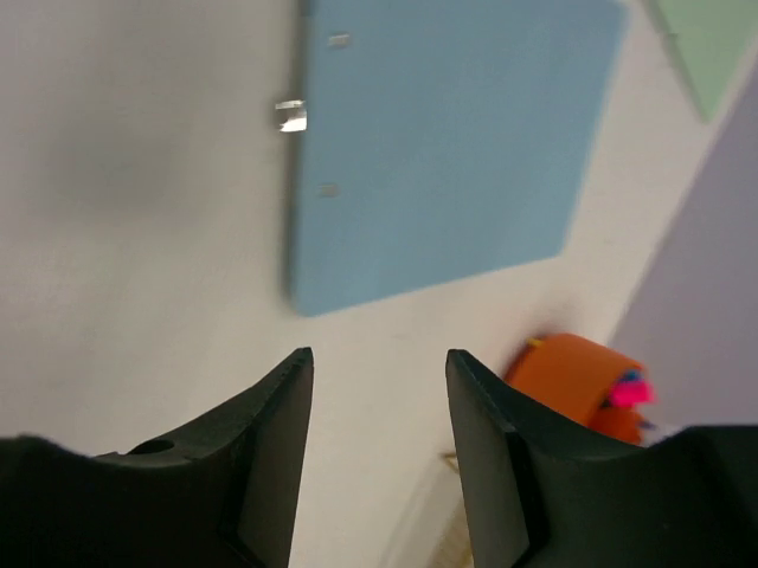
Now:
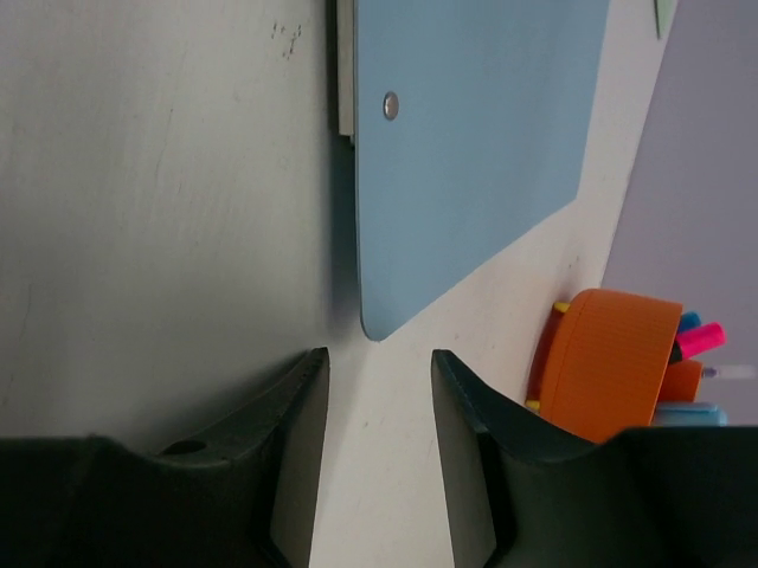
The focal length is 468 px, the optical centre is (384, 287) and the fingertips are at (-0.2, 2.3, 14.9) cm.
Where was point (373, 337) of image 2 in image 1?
[296, 316]
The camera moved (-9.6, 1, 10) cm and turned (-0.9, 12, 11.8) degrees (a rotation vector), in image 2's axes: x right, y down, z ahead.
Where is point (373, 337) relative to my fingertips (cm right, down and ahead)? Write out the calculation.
Match in image 1: (296, 316)
Lens distortion: small
Without the rotation = (296, 316) rotated by (0.9, -12, -11.8) degrees = (197, 339)
Shift in x = 197 - 373 = -176 px
Pixels from centre = 197 - 384 = -187 px
Depth = (focal length × move right - pixels from centre × move ahead) / shift = (468 × (-9.6) - (-187) × 10) / (-176) = (-4492.8 - (-1870)) / (-176) = -2622.8 / (-176) = 14.9 cm
Right of the camera = (x - centre x) × depth / focal length = (373 - 384) × 14.9 / 468 = -0.4 cm
Down from the camera = (y - centre y) × depth / focal length = (337 - 287) × 14.9 / 468 = 1.6 cm
Offset = (right, down, depth) - fingertips = (-0.4, 1.6, 14.9) - (-0.2, 2.3, 14.9) = (-0.2, -0.7, 0.0) cm
Between the fingers? maybe
